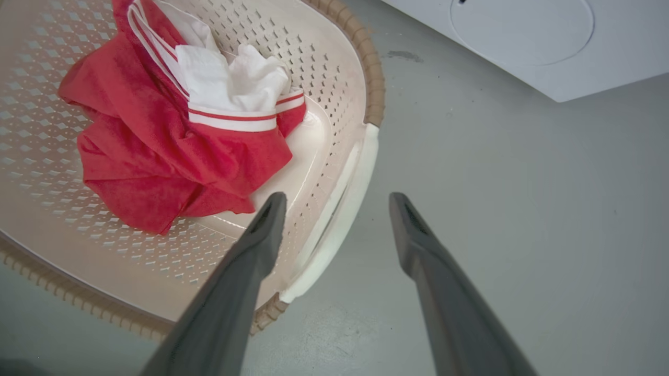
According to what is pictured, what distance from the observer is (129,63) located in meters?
0.228

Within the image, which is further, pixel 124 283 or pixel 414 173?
pixel 414 173

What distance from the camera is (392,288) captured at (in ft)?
1.038

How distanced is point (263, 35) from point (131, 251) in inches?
8.71

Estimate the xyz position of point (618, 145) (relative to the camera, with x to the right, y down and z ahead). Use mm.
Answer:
(373, -51, 319)

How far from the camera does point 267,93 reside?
0.821ft

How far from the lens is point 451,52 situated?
1.019 ft

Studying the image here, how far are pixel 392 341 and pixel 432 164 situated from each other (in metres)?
0.225

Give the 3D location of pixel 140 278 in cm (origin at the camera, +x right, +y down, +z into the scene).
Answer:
(-14.1, 6.9, 18.5)

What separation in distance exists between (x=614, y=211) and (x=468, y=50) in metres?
0.285

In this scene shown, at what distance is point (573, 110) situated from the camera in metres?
0.317

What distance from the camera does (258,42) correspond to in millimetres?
247

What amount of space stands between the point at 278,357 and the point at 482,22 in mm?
427

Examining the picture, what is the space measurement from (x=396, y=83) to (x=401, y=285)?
0.248m

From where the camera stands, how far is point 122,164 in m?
0.232

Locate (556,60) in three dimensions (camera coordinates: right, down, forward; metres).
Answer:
(0.212, -0.119, 0.236)

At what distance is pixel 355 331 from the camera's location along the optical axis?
315mm

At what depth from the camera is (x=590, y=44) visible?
0.662 ft

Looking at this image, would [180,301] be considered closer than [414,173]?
Yes

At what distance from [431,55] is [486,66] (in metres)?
0.070

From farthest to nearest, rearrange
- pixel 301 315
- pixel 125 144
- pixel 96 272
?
pixel 301 315 → pixel 125 144 → pixel 96 272

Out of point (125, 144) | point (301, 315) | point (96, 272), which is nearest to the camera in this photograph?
point (96, 272)

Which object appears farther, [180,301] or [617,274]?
[617,274]
